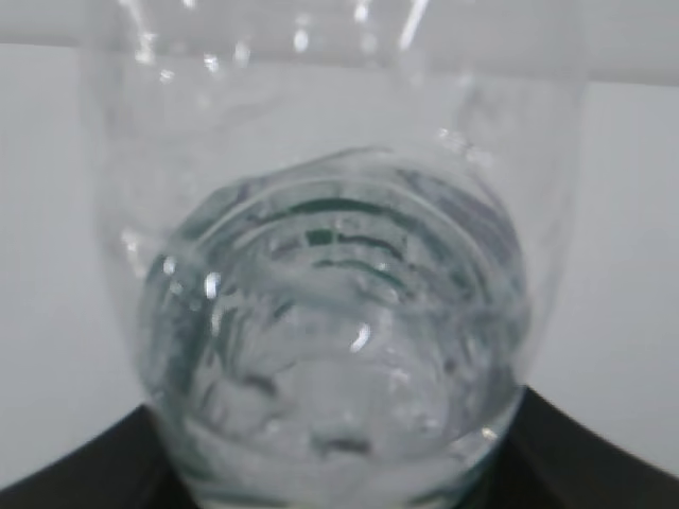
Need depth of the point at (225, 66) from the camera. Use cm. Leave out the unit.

40.2

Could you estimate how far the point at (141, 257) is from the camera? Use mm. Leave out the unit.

245

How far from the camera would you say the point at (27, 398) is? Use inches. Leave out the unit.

7.5

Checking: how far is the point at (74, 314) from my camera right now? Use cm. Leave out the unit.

22.2

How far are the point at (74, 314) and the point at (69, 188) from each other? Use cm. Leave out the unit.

10.0

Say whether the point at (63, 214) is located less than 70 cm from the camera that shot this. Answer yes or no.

yes

